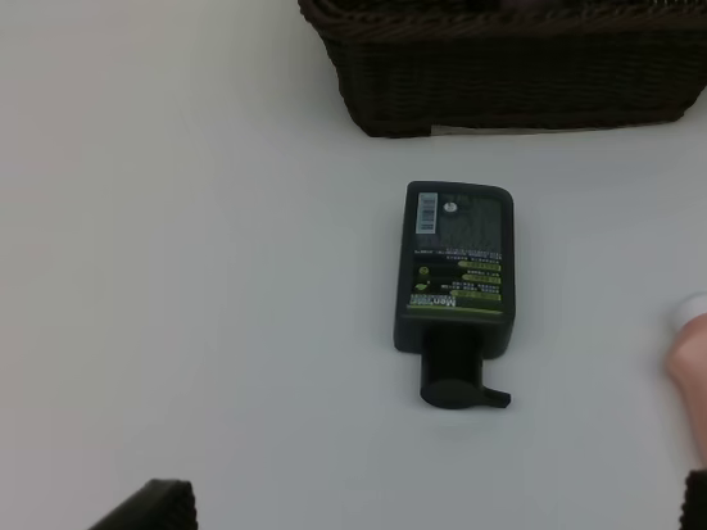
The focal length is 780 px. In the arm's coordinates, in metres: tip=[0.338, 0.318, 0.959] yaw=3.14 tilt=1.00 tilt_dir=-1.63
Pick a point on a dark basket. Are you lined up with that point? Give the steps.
Dark basket: at (424, 64)
Spot straight below the gripper: below the image
Offset right in the image ≈ 0.020 m
Offset up in the image ≈ 0.342 m
Image right, in the arm's axes = (cos(yaw), sin(yaw)) = (cos(3.14), sin(3.14)) = (-1.000, 0.002)
Image up, in the arm's axes = (-sin(yaw), cos(yaw)) = (-0.002, -1.000)
Move = offset right × image right + offset up × image up = 0.020 × (-1.000, 0.002) + 0.342 × (-0.002, -1.000) = (-0.021, -0.342) m
Target = tip + move = (0.338, 0.318) + (-0.021, -0.342) = (0.317, -0.024) m
Distance to move = √((-0.021)² + (-0.342)²) = 0.343 m
Lined up (within 0.02 m)? 0.343 ≥ 0.02, so no
